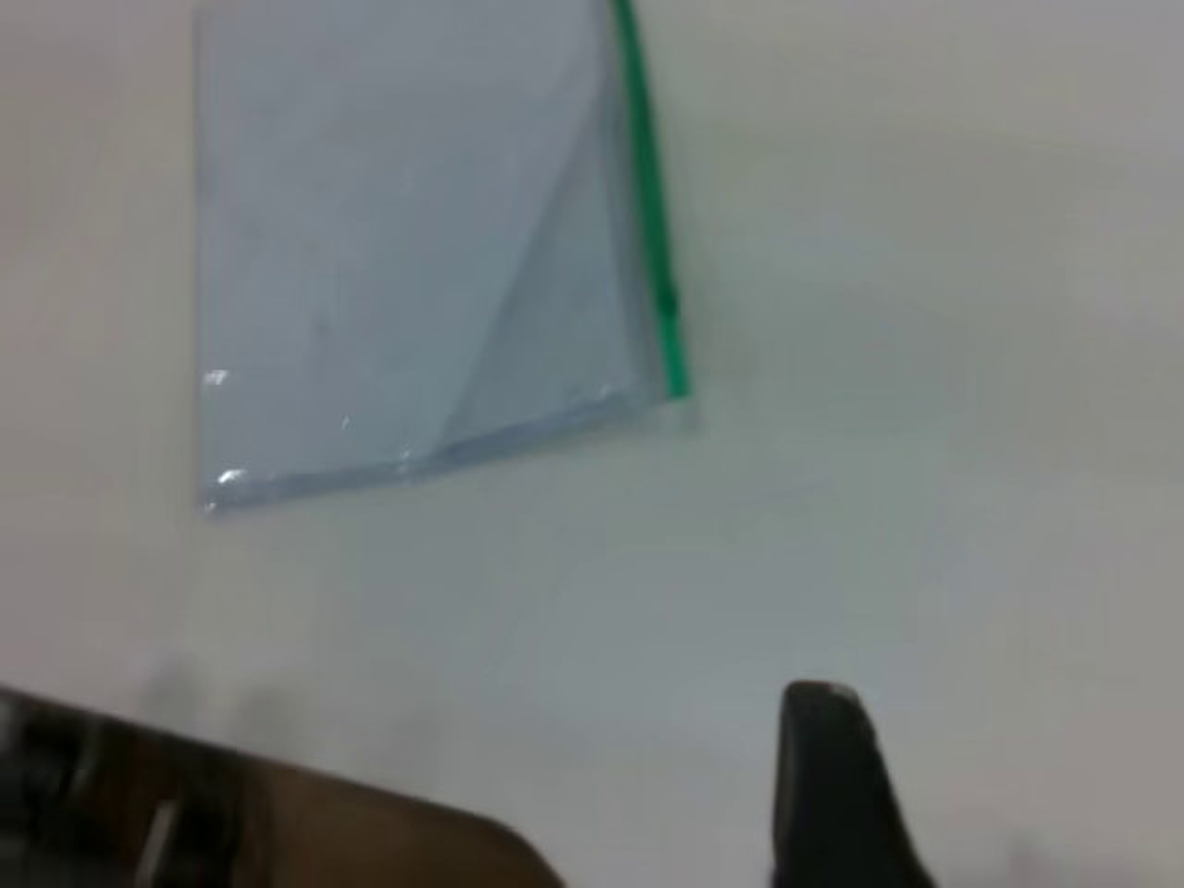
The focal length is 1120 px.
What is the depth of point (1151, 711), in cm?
41.4
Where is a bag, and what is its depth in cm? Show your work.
Position in the image: (409, 243)
Opposite edges: (196, 256), (670, 252)
Apparent size = sqrt((670 - 196)^2 + (256 - 252)^2) = 474 px
Real size: about 24.2 cm
Depth = focal length * real size / apparent size = 1120 * 24.2 / 474 = 57.2 cm
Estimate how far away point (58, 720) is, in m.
0.503
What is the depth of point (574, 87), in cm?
55.5
